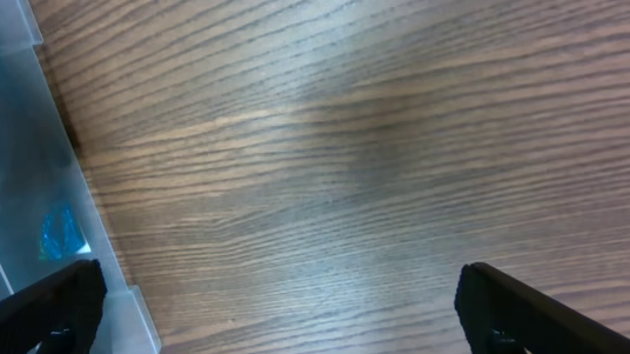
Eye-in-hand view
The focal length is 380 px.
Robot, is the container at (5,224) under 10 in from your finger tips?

Yes

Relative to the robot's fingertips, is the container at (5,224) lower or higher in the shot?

Higher

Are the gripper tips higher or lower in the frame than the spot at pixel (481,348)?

Higher

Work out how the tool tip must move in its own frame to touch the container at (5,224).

Left by 6.7 in, down by 2.8 in and forward by 4.7 in

